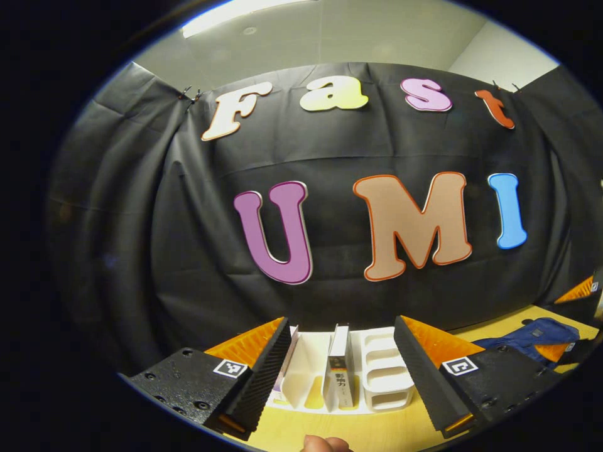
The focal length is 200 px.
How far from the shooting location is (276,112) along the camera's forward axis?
0.65 m

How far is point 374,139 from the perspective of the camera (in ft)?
1.81

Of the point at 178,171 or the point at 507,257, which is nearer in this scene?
the point at 507,257

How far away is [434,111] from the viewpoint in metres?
0.50

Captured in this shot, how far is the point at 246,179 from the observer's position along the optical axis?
63.8 centimetres

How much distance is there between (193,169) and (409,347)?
0.81m

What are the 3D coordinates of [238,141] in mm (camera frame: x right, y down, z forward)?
(-244, -340, 658)

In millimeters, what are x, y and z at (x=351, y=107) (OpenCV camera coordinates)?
(147, -472, 584)

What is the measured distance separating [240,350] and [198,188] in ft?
2.31

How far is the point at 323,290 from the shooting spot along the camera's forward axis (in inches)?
22.41

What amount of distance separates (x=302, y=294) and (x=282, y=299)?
0.238 feet

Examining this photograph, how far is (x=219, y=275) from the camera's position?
0.65 meters

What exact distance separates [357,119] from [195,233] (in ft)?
2.30

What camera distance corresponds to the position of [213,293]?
0.64m

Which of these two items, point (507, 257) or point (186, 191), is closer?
point (507, 257)

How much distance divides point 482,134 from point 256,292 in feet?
3.37

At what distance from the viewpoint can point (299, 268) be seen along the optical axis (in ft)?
1.92

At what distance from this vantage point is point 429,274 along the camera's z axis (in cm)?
49.3

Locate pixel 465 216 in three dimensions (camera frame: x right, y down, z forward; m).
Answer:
(0.484, -0.037, 0.466)

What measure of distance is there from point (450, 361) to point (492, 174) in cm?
73.5

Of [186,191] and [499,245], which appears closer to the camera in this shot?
[499,245]
